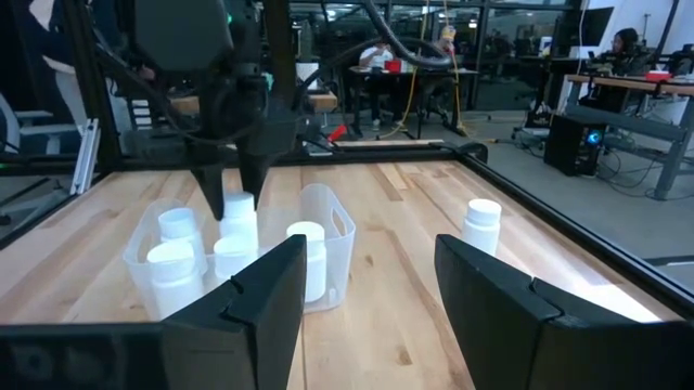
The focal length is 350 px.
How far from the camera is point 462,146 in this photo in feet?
2.621

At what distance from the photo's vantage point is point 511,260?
0.427 meters

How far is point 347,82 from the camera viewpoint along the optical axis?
4475 mm

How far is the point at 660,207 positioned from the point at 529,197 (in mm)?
2903

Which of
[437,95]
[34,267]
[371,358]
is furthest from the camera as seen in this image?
[437,95]

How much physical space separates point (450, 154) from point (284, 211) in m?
0.440

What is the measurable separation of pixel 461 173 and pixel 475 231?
1.148ft

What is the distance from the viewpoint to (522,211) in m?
0.555

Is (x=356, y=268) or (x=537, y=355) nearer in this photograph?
(x=537, y=355)

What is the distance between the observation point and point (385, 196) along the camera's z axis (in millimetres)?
612

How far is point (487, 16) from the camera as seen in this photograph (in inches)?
162.02

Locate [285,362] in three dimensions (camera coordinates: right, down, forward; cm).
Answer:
(-1.4, 3.9, 8.2)

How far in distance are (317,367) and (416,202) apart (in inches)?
14.25

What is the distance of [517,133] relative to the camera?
4225 millimetres

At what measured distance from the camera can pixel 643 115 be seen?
2.931 m

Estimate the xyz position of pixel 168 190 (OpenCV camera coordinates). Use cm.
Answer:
(-31.2, -0.9, 62.5)

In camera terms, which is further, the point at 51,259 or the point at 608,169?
the point at 608,169
